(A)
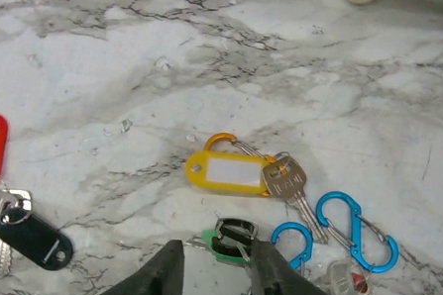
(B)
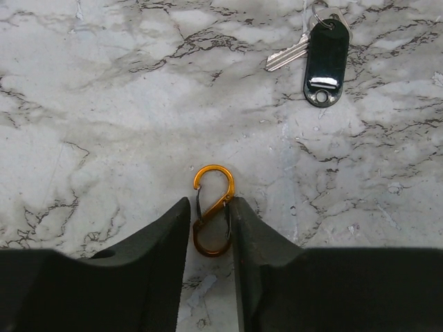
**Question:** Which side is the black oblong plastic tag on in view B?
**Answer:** right

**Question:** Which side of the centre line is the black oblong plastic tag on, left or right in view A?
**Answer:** left

